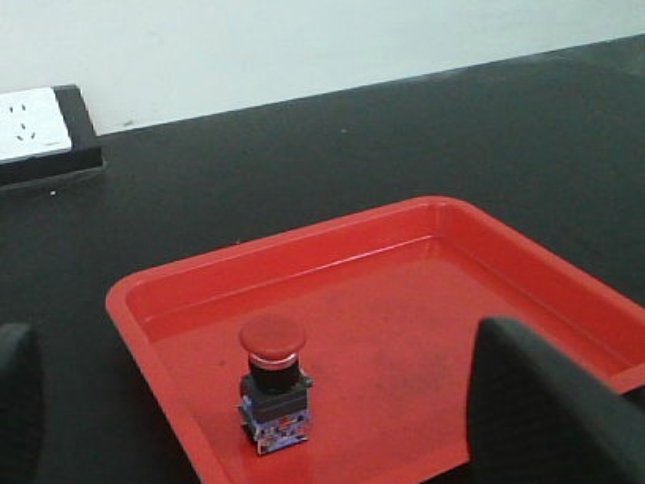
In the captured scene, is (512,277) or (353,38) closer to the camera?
(512,277)

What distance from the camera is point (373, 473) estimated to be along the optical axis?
18.42 inches

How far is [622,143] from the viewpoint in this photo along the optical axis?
903mm

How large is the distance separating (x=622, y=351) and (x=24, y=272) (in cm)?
46.4

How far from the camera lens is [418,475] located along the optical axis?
1.408 feet

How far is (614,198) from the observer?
0.786 metres

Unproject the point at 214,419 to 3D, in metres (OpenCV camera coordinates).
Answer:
(-0.068, 0.111, 0.499)

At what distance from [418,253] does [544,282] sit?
0.362ft

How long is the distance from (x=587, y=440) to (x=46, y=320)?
555mm

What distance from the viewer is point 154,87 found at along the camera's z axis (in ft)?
3.013

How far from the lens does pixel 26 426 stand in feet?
0.364

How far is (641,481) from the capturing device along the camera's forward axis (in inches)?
3.15

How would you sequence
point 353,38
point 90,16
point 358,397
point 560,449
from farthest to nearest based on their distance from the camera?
point 353,38
point 90,16
point 358,397
point 560,449

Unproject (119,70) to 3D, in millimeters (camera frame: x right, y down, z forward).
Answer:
(-236, -200, 886)

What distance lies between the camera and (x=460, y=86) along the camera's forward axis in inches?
42.06

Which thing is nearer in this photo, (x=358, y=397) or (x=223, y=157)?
(x=358, y=397)

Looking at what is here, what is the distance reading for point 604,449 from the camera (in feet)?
0.281

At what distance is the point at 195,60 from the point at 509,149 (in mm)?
382

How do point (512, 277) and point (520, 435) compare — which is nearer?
point (520, 435)

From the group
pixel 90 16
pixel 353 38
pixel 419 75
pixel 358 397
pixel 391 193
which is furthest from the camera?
pixel 419 75

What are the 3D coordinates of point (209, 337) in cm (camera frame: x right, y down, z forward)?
(-8.2, 6.9, 57.2)

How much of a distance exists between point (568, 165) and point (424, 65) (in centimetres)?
33.0

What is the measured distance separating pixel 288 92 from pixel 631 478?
96.3 cm
